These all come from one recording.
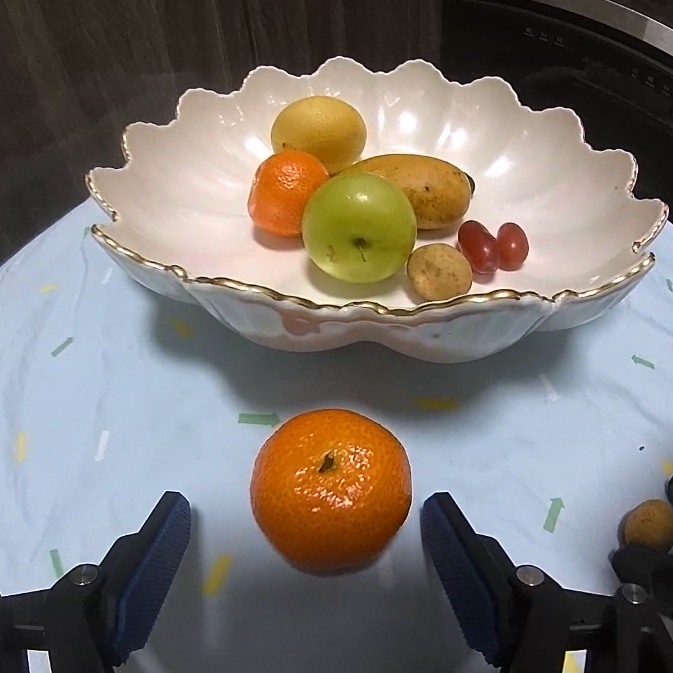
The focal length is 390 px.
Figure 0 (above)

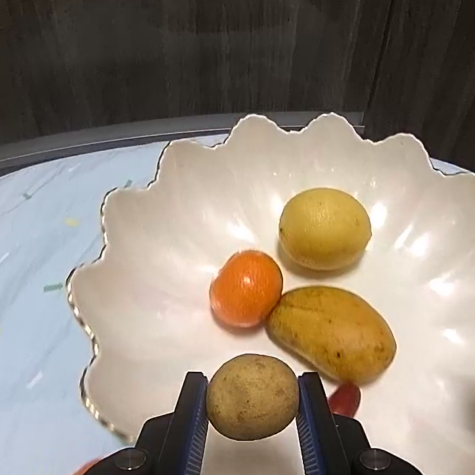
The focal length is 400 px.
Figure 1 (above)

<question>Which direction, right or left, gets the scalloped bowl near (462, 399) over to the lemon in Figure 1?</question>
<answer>left</answer>
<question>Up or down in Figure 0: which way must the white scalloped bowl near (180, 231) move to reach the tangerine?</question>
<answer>down</answer>
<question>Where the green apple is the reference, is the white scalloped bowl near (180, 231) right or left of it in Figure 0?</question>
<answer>left</answer>
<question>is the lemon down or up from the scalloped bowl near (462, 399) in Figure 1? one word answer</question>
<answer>up</answer>
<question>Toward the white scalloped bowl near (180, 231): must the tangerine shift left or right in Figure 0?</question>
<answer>left</answer>
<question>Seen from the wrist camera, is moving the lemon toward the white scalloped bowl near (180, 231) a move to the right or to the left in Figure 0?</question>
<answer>left</answer>
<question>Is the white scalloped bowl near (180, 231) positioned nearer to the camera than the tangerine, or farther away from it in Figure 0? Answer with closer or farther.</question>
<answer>farther</answer>
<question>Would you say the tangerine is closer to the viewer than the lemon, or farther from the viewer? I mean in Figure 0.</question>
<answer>closer</answer>
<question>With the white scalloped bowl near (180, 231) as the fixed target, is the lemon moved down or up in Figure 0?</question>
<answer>down</answer>
